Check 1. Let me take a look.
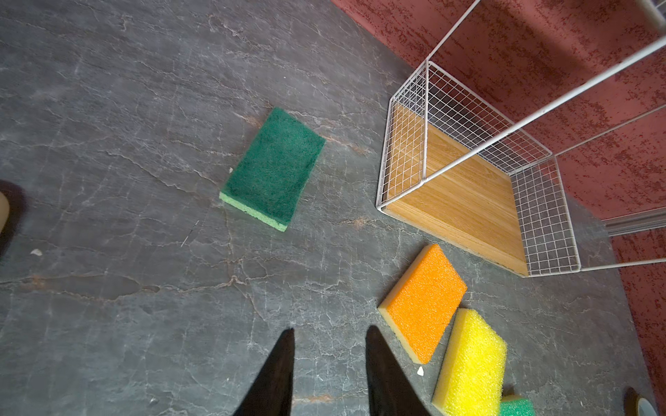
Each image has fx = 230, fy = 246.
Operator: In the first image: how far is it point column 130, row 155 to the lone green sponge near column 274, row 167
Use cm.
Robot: Roughly 12.4 centimetres in a straight line.
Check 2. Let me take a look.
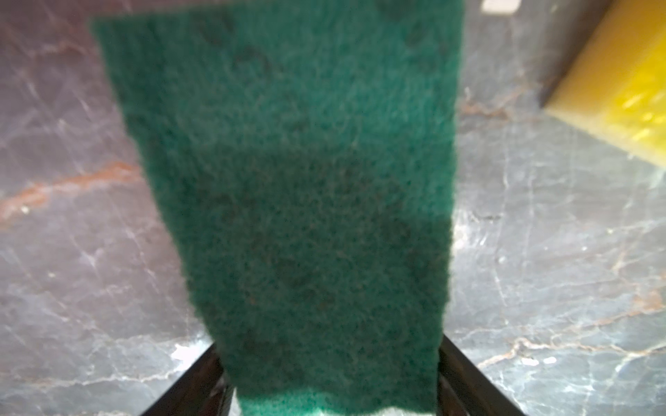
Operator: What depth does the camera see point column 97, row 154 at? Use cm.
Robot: 7.2 centimetres from the camera.
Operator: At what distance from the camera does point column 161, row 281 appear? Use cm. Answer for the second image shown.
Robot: Close to 8.9 centimetres.
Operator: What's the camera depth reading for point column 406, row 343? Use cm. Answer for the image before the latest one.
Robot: Depth: 25.2 centimetres.
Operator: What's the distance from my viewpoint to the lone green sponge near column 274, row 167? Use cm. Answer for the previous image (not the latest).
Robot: It's roughly 24.0 centimetres from the lens.
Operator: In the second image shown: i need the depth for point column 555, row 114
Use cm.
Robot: I'd say 6.3 centimetres.
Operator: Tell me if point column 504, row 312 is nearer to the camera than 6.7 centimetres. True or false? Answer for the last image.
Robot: False
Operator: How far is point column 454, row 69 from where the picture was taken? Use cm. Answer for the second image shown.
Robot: It's 6.1 centimetres away.
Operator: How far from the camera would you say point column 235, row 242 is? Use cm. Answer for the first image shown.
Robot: It's roughly 22.1 centimetres from the lens.
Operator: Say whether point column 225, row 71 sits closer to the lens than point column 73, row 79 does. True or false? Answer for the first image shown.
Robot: False
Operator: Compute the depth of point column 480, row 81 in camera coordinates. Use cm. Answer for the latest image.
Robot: That's 6.3 centimetres.
